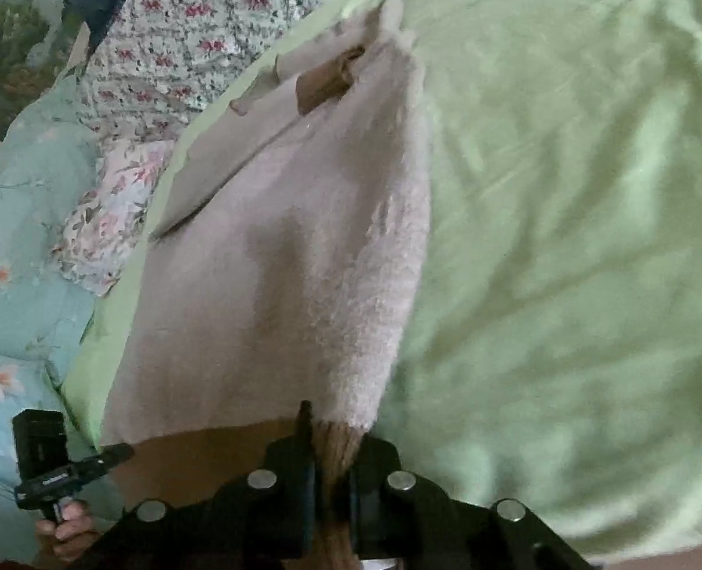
1. From where this photo was taken, how far away is pixel (581, 110)? Give it in cm.
10.9 cm
2. Distance from camera: which is greater, the green sheet at (591, 226) or pixel (66, 317)?
pixel (66, 317)
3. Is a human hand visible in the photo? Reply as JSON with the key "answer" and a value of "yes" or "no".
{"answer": "yes"}
4. Can you measure pixel (558, 172) to pixel (460, 295)? Give it in cm.
5.9 cm
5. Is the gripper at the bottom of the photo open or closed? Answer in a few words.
Nearly closed, on the fabric
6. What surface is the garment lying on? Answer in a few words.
A bed with a green sheet
7. How much distance lies between pixel (66, 317) and the green sheet at (591, 226), point to point? Give it in cm.
98.1 cm
